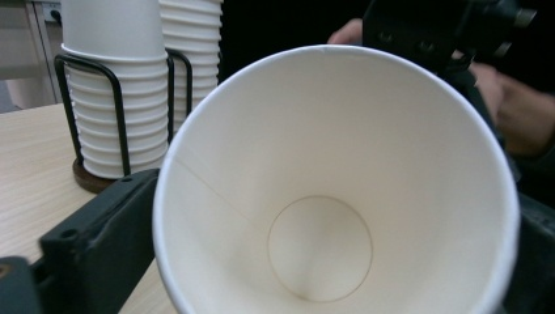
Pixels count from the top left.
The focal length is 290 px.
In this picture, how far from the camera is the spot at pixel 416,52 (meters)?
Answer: 0.131
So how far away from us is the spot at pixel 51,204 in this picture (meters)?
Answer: 0.263
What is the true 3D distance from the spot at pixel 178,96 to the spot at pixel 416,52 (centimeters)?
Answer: 27.6
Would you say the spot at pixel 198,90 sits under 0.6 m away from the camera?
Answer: yes
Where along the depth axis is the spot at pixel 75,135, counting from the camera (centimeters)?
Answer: 28.4
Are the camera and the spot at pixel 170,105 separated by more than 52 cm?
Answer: no
